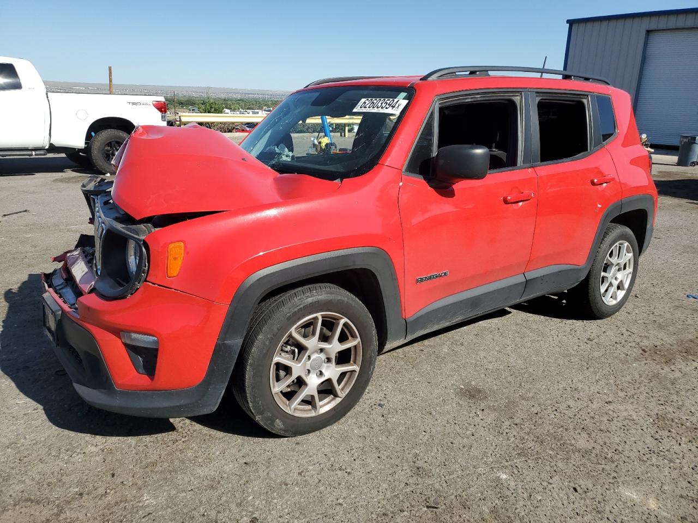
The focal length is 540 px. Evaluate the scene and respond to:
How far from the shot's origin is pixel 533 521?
229 cm

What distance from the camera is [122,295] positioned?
2.38 m

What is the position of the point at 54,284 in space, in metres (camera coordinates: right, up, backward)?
(-1.67, -0.13, -3.08)

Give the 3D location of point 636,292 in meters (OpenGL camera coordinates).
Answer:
(2.70, -0.29, -5.11)

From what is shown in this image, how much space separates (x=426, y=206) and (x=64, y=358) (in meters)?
2.01

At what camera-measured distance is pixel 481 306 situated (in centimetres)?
346

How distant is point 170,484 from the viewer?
8.07ft

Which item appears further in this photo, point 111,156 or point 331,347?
point 111,156

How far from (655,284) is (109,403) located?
5042 mm

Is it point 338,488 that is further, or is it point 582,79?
point 582,79

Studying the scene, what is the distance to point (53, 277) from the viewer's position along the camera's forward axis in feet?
10.5

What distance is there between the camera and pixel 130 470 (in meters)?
2.54

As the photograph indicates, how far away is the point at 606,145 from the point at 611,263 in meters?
0.94

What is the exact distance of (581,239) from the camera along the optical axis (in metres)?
3.96

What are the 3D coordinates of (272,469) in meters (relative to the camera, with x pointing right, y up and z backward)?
(-0.36, -0.98, -2.57)

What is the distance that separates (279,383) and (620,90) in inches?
149

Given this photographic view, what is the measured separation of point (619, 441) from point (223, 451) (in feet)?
6.68

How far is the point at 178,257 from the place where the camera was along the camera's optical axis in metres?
2.32

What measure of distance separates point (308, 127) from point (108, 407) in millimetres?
2114

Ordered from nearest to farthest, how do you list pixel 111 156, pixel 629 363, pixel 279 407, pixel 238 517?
pixel 238 517
pixel 279 407
pixel 629 363
pixel 111 156

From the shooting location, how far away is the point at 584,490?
8.11ft

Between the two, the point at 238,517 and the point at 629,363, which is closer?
the point at 238,517

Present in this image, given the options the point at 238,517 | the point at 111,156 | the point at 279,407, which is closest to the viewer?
the point at 238,517
